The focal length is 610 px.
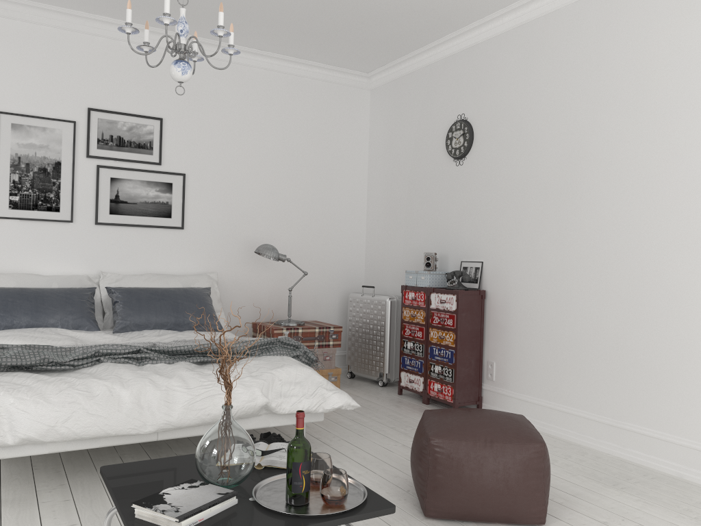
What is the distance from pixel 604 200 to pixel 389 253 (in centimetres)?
241

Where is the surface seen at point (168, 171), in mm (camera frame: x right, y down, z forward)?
(-1570, -789, 5244)

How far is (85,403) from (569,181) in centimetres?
318

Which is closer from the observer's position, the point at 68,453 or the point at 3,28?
the point at 68,453

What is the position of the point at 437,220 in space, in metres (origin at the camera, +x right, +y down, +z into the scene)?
(0.75, -0.36, 5.23)

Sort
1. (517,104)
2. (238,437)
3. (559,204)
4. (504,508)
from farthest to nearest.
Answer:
1. (517,104)
2. (559,204)
3. (504,508)
4. (238,437)

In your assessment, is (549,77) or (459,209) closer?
(549,77)

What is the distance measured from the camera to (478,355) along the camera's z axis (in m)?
4.65

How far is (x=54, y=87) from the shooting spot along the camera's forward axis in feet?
15.7

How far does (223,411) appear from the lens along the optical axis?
214 cm

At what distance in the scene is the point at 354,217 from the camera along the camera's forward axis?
20.3 ft

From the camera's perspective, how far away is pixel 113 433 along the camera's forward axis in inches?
111

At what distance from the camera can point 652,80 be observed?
3.54 m

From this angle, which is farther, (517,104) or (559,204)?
(517,104)

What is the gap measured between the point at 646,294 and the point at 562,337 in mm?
679

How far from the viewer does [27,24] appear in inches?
184

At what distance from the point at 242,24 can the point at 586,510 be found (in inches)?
167

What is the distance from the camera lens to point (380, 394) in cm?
515

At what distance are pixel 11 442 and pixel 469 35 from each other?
423 centimetres

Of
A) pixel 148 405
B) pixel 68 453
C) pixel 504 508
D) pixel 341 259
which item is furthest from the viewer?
pixel 341 259

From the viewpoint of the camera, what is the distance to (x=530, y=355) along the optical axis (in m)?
4.29

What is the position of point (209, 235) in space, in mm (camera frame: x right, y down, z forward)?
(-1265, -242, 5431)

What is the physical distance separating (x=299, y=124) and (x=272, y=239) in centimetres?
114
